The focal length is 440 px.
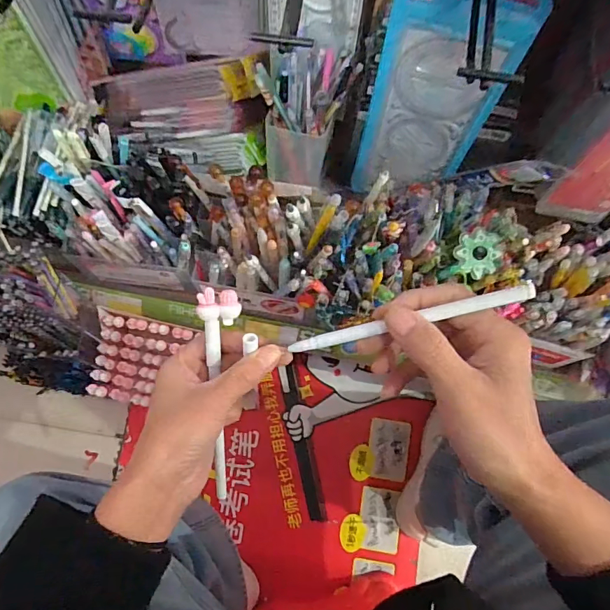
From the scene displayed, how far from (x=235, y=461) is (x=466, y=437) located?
0.56 meters

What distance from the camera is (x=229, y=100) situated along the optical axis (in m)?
0.59

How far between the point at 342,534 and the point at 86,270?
0.58m

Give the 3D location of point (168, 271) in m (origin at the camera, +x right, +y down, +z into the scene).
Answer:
(-0.188, -0.039, 0.591)

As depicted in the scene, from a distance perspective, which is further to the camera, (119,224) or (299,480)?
(299,480)

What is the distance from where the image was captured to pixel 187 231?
51.8cm

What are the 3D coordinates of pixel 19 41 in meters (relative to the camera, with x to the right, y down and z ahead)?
(-0.304, -0.270, 0.488)

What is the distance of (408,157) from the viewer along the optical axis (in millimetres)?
565

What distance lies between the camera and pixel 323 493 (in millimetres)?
706

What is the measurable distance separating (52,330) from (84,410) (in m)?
0.24

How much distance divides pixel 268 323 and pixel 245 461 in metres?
0.25

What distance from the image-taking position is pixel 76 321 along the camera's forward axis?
583mm

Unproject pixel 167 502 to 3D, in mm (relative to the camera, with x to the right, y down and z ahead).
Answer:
(-88, 126, 253)

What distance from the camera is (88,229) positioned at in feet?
1.69

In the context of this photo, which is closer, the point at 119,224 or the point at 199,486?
the point at 199,486

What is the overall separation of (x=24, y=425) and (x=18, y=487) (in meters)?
0.52

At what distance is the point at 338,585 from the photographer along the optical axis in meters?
0.65

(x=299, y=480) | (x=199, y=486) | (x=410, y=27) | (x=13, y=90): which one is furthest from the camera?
(x=299, y=480)

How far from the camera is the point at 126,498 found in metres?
0.24

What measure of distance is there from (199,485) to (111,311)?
42.4 cm

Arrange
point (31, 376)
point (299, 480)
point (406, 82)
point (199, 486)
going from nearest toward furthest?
1. point (199, 486)
2. point (406, 82)
3. point (31, 376)
4. point (299, 480)

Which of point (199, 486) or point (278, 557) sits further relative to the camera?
point (278, 557)

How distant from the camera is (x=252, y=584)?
2.088 feet
